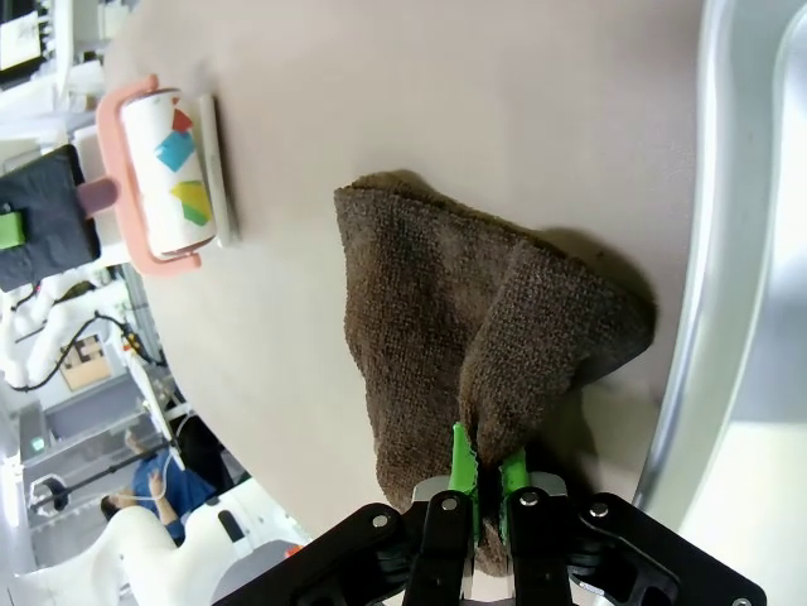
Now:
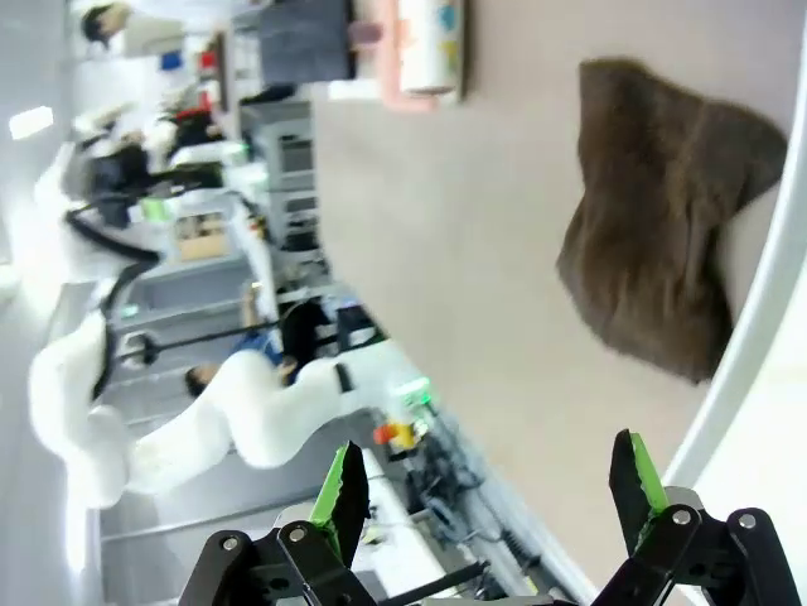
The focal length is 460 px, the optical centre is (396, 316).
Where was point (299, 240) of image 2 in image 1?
hidden
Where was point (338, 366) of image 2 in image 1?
[222, 515]
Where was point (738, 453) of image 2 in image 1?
out of view
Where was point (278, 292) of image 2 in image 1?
[165, 408]
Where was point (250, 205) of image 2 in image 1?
[120, 324]
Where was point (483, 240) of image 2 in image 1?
[297, 407]
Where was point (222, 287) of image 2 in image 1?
[117, 404]
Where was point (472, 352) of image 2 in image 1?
[329, 516]
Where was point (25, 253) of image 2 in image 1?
out of view
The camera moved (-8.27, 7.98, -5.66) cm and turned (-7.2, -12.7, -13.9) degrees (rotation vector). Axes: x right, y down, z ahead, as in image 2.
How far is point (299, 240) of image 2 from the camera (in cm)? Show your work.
Match in image 1: hidden, so can't triangulate
Estimated depth ≈ 216.8 cm
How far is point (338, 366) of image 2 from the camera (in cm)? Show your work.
Match in image 1: (222, 515)
Lens distortion: too large to triangulate
Estimated depth ≈ 79.5 cm
